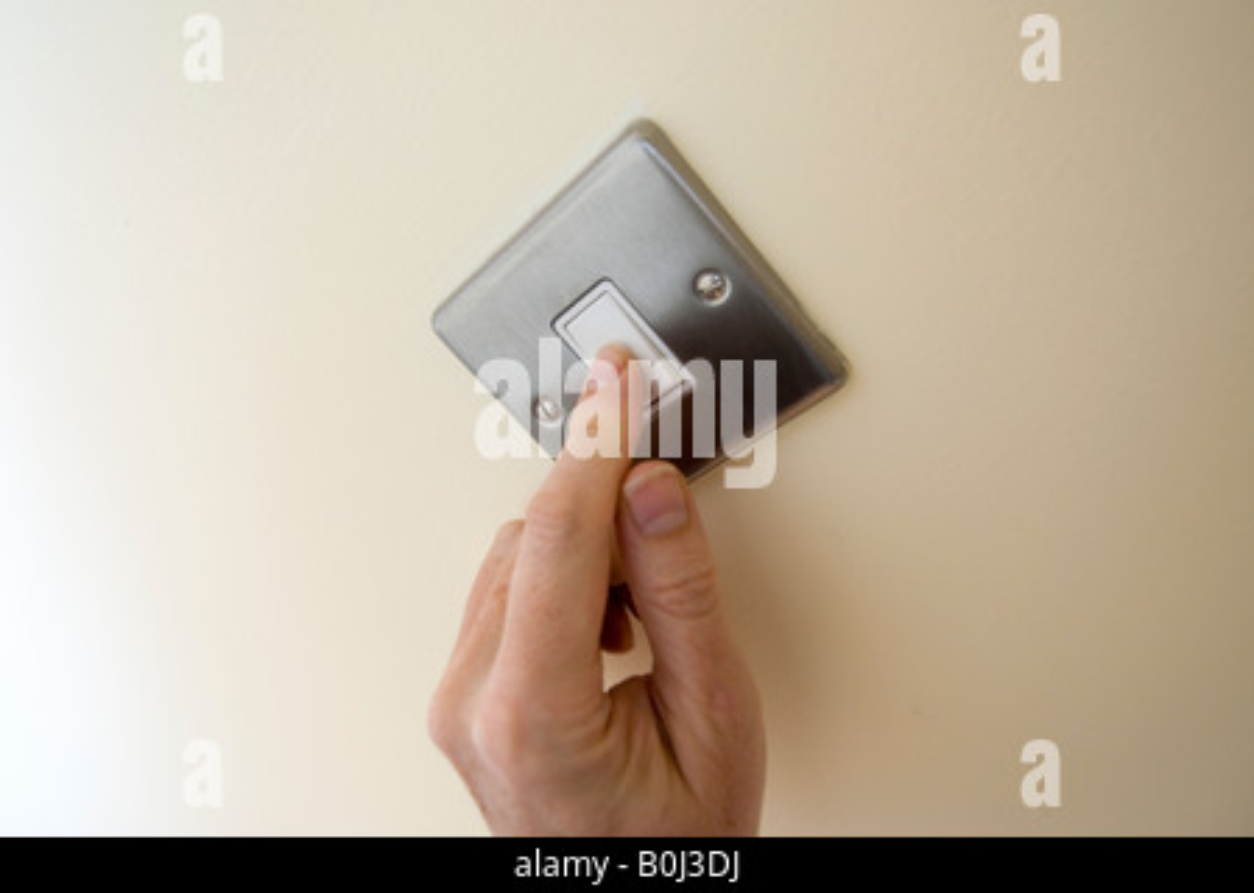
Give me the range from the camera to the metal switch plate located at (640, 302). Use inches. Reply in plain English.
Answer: I'd estimate 9.1 inches.
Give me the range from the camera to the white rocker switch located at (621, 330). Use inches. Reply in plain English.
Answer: I'd estimate 9.3 inches.
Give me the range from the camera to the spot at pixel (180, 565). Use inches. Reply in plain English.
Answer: I'd estimate 12.4 inches.
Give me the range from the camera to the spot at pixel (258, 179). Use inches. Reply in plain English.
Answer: I'd estimate 9.9 inches.
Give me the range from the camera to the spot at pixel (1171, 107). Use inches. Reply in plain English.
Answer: I'd estimate 8.1 inches.
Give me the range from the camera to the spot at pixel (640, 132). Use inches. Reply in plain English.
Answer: I'd estimate 8.6 inches.
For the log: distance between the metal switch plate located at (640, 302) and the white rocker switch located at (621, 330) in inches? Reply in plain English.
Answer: About 0.4 inches apart.
